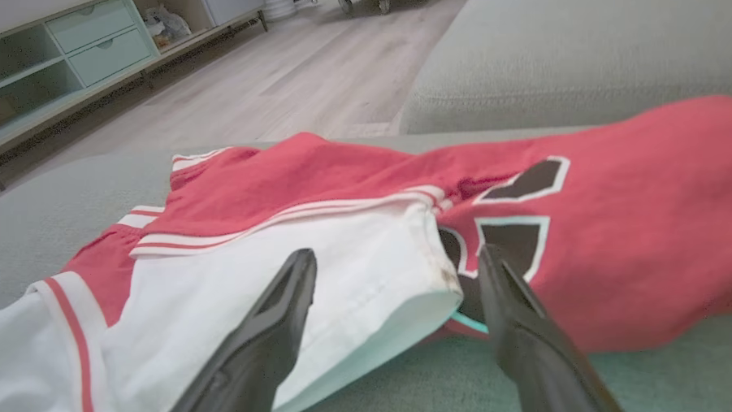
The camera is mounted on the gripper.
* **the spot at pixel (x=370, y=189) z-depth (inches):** 8.2
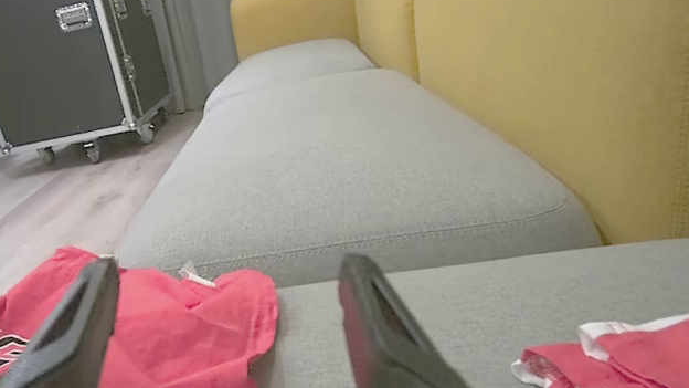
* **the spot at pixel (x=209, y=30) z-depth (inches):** 137.4
